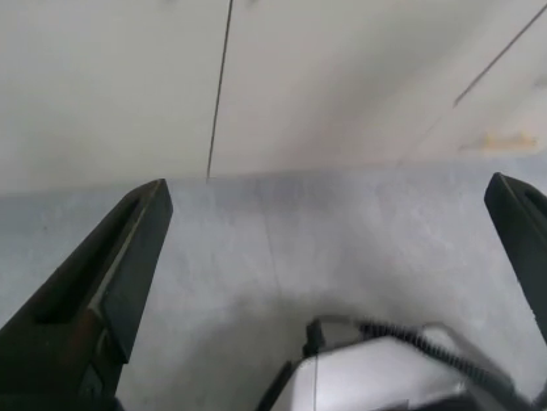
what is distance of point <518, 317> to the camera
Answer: 919 millimeters or so.
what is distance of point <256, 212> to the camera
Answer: 881 millimeters or so.
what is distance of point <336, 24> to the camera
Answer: 487 millimeters or so.
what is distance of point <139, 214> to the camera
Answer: 138 millimeters or so.
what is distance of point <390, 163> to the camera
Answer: 890 millimeters or so.
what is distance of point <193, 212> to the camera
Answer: 851 millimeters or so.
